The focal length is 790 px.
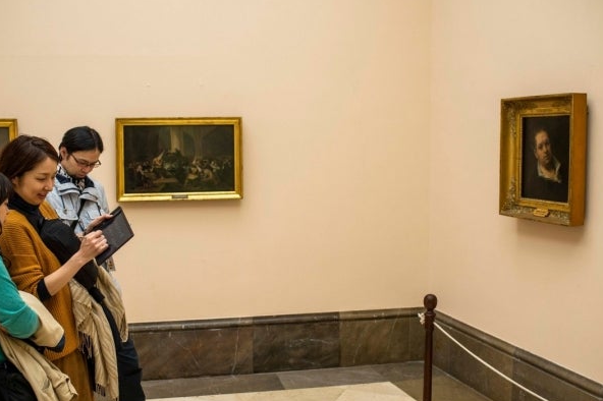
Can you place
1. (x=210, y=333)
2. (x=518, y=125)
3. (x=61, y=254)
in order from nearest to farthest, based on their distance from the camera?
(x=61, y=254), (x=518, y=125), (x=210, y=333)

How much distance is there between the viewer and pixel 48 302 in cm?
464

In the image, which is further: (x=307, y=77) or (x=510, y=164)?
(x=307, y=77)

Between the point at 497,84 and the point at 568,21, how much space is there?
1144 millimetres

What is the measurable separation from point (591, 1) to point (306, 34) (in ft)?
10.2

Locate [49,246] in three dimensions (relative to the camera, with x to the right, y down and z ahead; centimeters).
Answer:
(-148, 27, 463)

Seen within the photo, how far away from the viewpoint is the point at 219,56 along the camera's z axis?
816 cm

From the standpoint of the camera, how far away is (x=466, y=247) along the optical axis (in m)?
8.09

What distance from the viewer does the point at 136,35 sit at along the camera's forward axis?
7.96m

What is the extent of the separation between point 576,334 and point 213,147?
3908 millimetres

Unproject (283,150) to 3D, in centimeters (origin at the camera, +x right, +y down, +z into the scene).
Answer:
(-19, -53, 839)

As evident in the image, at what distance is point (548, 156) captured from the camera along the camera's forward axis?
6.50 meters

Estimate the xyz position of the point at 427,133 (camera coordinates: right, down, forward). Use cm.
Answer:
(138, -73, 877)

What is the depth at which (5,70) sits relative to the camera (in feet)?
25.3

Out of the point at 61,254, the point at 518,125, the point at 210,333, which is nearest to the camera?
the point at 61,254

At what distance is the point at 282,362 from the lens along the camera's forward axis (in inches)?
334

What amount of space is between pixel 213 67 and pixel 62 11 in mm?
1571

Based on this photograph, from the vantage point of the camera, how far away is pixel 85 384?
4.86 meters

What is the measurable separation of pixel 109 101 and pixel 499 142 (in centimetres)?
382

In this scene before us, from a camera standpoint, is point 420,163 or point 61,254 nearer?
point 61,254

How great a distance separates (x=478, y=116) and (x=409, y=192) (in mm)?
1355

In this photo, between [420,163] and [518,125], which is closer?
[518,125]

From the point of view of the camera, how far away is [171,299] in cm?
824
